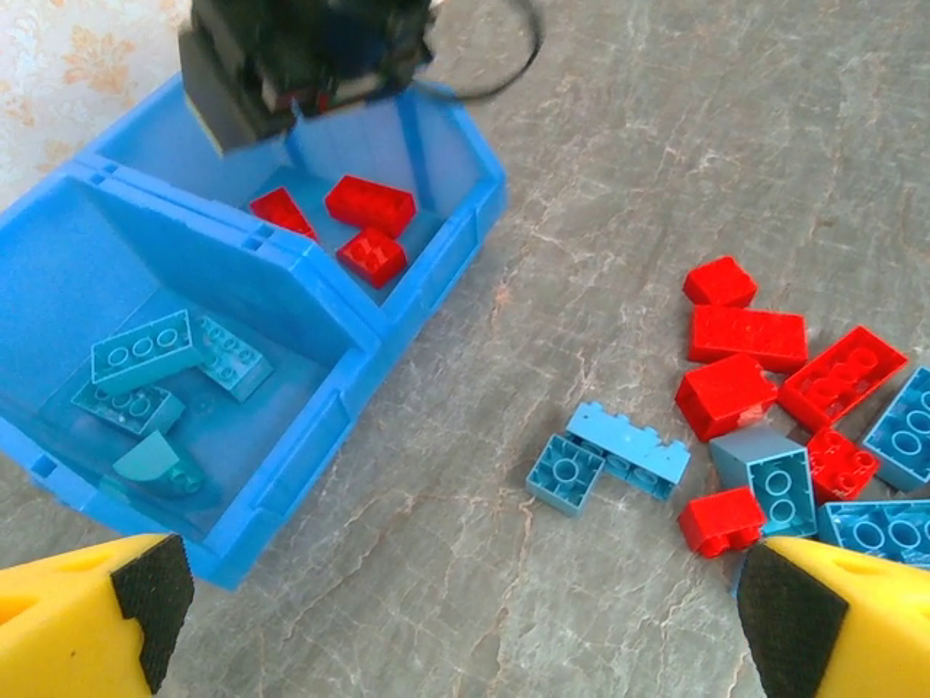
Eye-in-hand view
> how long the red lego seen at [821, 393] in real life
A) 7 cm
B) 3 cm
A)
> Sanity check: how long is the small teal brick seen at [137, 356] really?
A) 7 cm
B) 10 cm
A)
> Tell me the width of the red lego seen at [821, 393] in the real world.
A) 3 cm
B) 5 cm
A)
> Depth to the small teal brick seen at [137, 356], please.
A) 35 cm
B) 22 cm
A)
